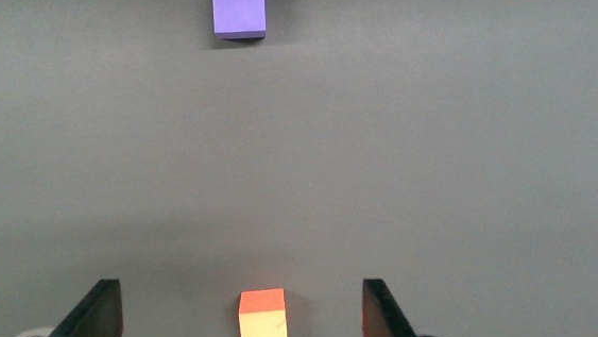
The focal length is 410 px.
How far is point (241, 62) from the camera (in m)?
0.551
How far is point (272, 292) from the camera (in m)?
0.585
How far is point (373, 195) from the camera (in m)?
0.573
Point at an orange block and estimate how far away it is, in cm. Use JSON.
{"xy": [263, 323], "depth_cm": 54.0}
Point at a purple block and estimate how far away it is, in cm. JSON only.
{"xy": [238, 6], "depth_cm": 49.0}
